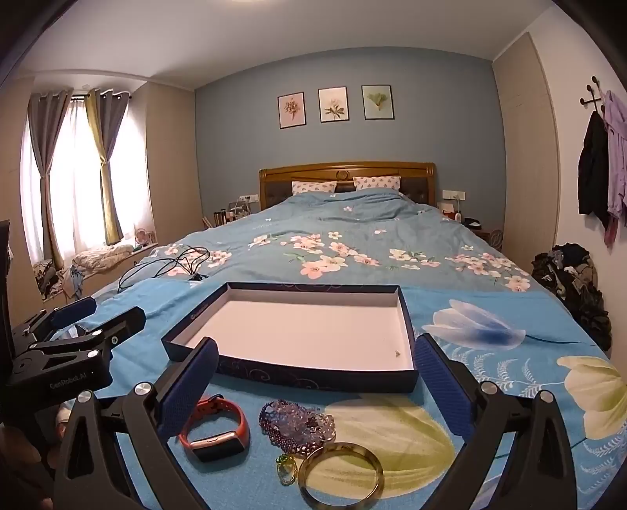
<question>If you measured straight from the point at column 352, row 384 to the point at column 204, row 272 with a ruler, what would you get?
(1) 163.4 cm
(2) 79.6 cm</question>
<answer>2</answer>
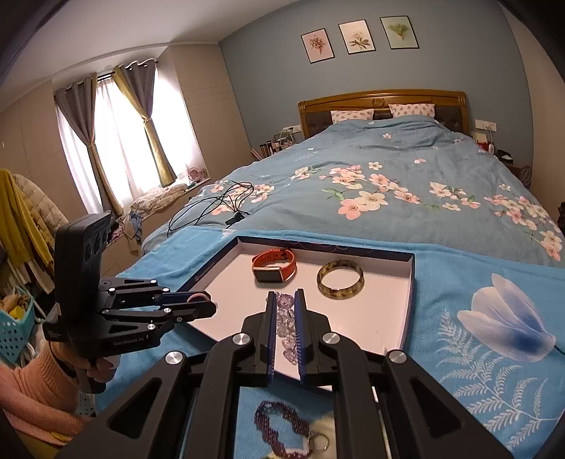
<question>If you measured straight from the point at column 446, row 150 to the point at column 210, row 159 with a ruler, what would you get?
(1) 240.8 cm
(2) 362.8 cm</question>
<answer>1</answer>
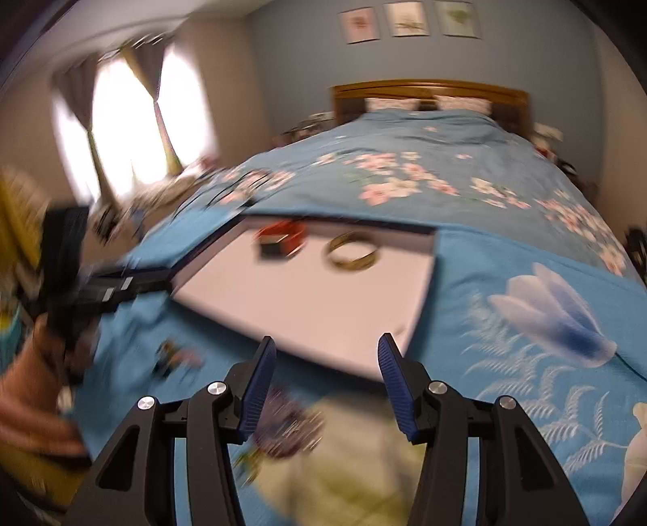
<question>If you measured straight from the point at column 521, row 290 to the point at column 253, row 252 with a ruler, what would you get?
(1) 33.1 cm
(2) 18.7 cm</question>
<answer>1</answer>
